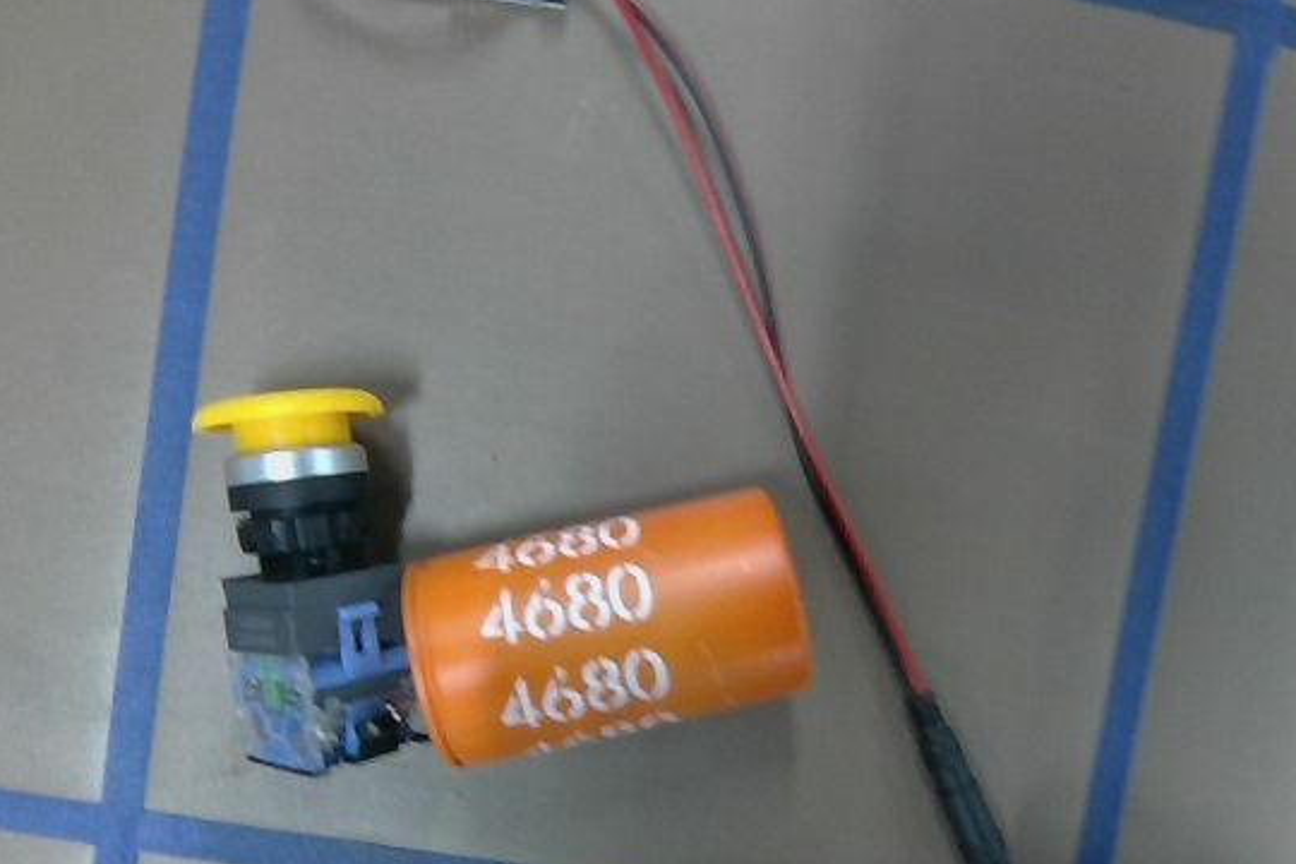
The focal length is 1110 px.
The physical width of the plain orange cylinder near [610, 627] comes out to 4.5 centimeters.
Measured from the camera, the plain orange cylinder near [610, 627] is 22.5 centimeters away.
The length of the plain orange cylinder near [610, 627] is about 8.0 centimeters.
